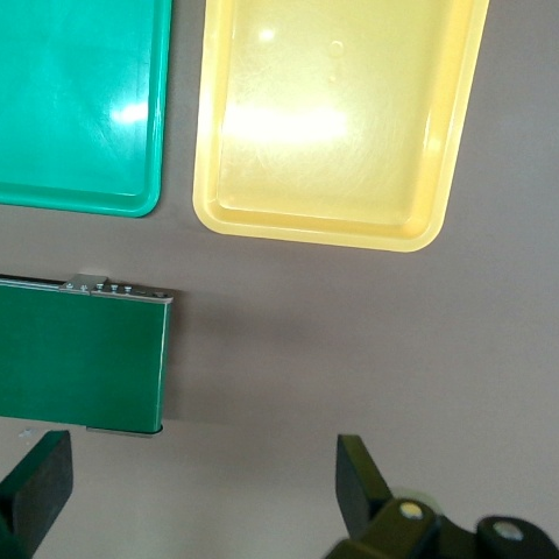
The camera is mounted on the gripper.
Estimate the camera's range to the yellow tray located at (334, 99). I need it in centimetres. 46.9
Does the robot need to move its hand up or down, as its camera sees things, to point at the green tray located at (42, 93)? up
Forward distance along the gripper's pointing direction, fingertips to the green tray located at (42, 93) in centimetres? 34.0
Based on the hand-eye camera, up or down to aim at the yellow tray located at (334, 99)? up
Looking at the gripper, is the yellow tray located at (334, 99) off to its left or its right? right
